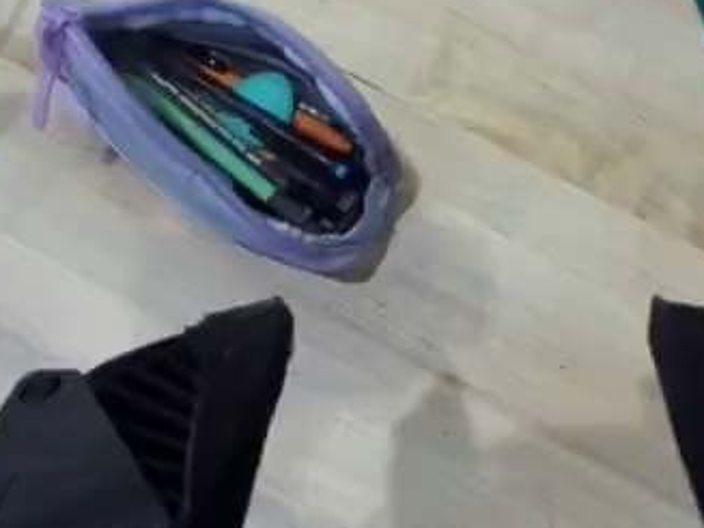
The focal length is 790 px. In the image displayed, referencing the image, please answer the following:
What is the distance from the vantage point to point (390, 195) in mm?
456

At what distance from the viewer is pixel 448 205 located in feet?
1.51

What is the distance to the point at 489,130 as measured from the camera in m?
0.46

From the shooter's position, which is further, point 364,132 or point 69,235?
point 69,235

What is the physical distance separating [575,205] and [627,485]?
16.0 cm

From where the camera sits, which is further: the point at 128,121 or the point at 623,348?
the point at 623,348

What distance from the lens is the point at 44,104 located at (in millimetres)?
504

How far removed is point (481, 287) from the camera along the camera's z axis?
44.8cm

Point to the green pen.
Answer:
(207,141)

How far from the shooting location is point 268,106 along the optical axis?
1.465 ft

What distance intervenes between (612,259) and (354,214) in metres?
0.15

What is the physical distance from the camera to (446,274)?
452 mm

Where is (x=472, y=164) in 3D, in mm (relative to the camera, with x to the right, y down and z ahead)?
(72, -59, 462)

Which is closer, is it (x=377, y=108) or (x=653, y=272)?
(x=653, y=272)

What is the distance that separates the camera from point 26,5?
0.53 m

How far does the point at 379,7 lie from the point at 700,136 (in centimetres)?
21.1

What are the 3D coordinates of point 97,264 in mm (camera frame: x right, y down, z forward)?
(-146, 0, 487)

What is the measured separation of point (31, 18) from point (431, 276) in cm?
30.1
